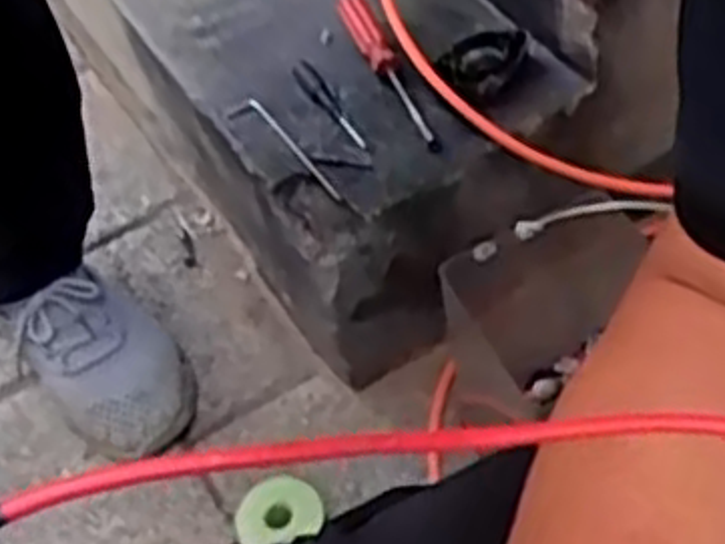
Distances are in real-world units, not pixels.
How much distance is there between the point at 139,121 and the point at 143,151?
39 millimetres

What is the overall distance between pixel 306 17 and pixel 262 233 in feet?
0.602

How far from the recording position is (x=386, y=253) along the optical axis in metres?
0.949

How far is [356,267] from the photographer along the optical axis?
92.8 centimetres

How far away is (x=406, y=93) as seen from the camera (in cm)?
95.7

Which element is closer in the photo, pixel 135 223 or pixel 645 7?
pixel 645 7

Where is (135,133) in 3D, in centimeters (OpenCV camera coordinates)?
(-22.2, -13.6, 124.9)

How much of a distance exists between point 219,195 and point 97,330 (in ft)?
0.549

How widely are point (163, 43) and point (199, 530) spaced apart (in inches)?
15.68

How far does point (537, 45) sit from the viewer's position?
0.966 m

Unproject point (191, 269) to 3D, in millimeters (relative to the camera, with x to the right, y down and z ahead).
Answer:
(-149, -2, 1113)

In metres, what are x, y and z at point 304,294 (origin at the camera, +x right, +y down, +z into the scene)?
(-0.045, 0.017, 0.979)

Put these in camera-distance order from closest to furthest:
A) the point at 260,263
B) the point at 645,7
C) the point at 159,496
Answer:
the point at 645,7 < the point at 159,496 < the point at 260,263

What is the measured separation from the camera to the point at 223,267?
1112 mm

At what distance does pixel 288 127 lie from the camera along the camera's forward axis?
96.8cm

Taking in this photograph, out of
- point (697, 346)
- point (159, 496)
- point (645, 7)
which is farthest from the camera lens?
point (159, 496)

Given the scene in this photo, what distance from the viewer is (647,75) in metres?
0.938

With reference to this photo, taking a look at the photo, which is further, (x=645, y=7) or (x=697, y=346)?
(x=645, y=7)

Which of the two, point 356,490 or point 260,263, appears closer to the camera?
point 356,490

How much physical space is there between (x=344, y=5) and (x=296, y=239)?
0.721ft

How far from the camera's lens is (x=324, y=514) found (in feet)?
2.958

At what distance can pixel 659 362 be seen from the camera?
1.125 ft

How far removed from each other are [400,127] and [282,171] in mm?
95
